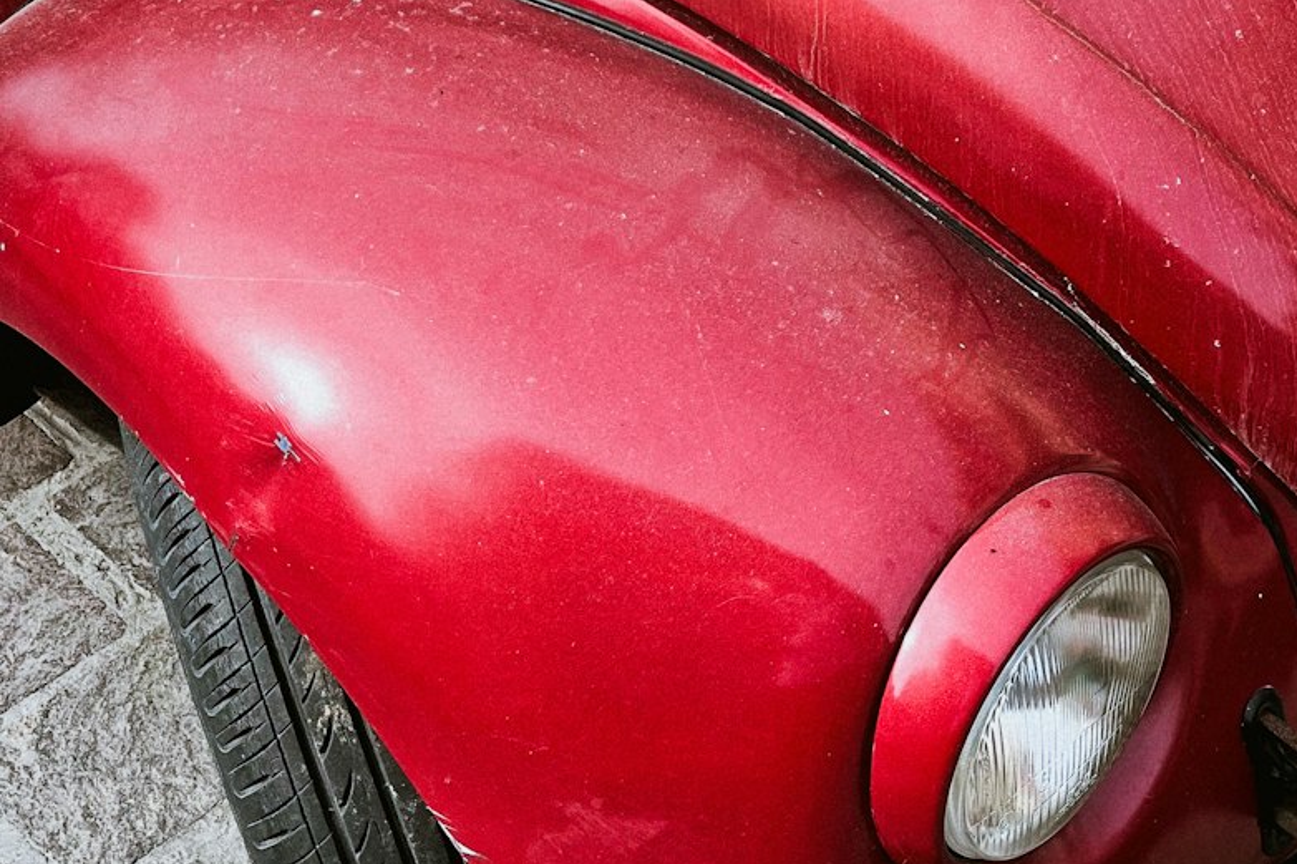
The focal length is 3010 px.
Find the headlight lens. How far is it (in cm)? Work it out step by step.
Position in the image: (1060, 710)
Opposite edges: (969, 859), (1151, 561)
Span in pixels = √((1151 − 969)² + (859 − 561)²) = 349 px
Real span ≈ 17.4 cm
Depth = focal length × real span / span in pixels = 3010 × 17.4 / 349 = 150.1 cm
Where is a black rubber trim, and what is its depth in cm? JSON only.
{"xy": [830, 138], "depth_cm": 162.4}
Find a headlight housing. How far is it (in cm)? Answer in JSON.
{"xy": [1020, 677], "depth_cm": 147.6}
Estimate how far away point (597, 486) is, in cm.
147.8
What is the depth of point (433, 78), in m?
1.595
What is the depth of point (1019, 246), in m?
1.607
